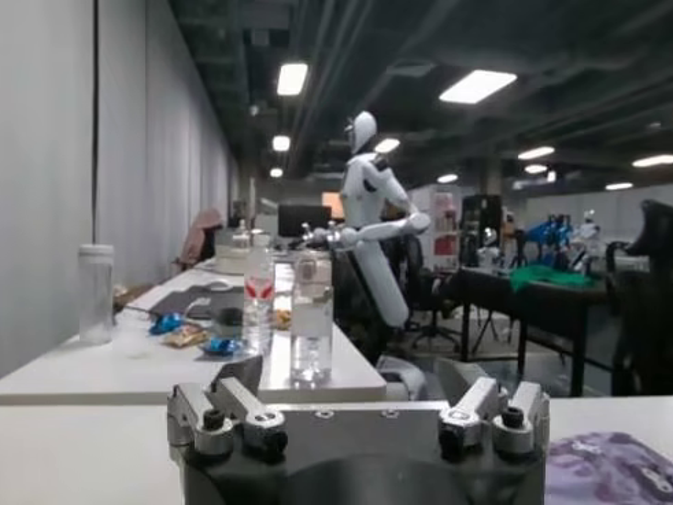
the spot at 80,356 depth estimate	32.1 inches
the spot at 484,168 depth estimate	241.4 inches
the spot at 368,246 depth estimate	88.3 inches
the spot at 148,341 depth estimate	36.8 inches
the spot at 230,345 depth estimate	34.3 inches
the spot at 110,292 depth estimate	36.8 inches
